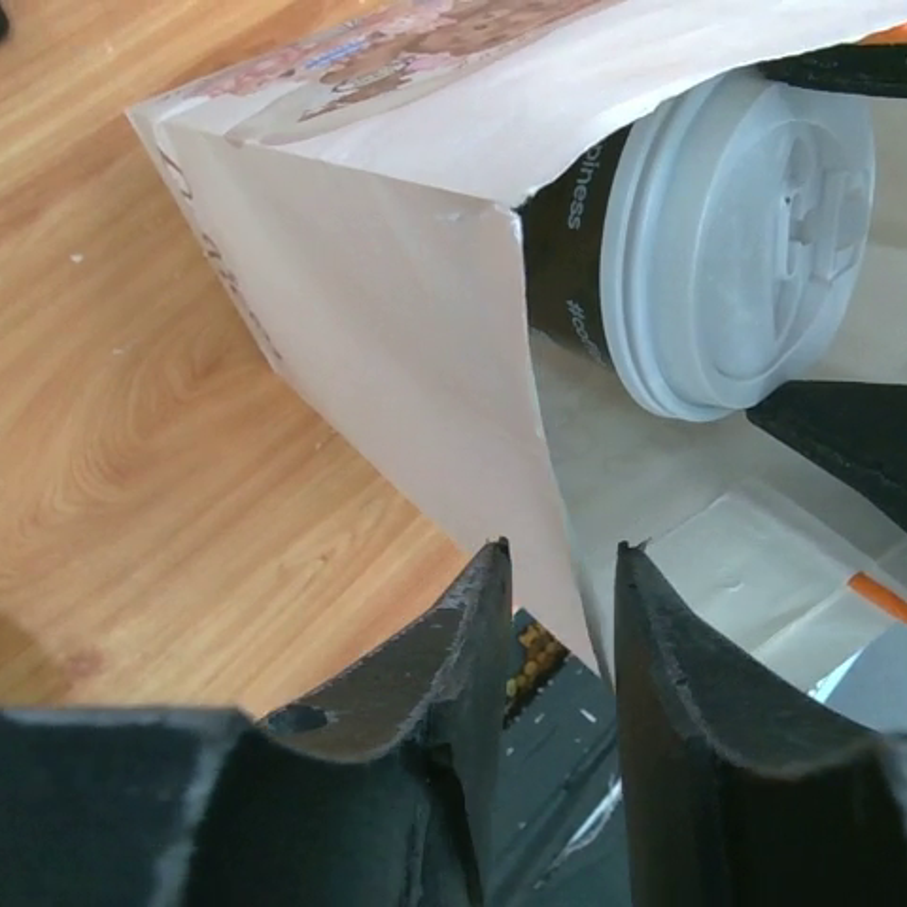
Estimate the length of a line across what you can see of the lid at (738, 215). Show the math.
Actual size ≈ 7.3 cm
Opposite edges: (689, 418), (771, 84)
Size in pixels = √((771 - 689)² + (418 - 84)²) = 344 px
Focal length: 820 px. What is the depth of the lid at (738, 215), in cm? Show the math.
Depth = focal length · actual size / size in pixels = 820 · 7.3 / 344 = 17.4 cm
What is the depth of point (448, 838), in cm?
7.5
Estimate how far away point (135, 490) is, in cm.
32.8
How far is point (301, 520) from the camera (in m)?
0.352
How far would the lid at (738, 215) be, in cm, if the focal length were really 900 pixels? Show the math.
Depth = focal length · actual size / size in pixels = 900 · 7.3 / 344 = 19.1 cm
